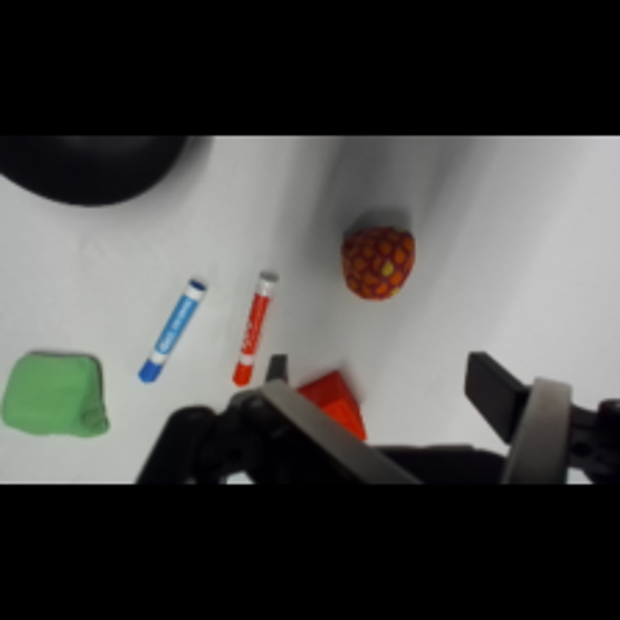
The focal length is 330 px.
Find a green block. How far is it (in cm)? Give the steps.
Pixel: (56, 394)
Edge pixels: (55, 352), (55, 433)
Apparent span = 433 - 352 = 81 px
Physical span ≈ 8.0 cm
Distance = focal length × physical span / apparent span = 330 × 8.0 / 81 = 32.6 cm
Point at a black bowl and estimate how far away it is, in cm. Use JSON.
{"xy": [89, 170], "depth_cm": 27.3}
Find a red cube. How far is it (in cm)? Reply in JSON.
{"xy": [333, 402], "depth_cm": 32.9}
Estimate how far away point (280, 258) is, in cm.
31.8
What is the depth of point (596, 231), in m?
0.318
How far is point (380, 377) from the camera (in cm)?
36.6
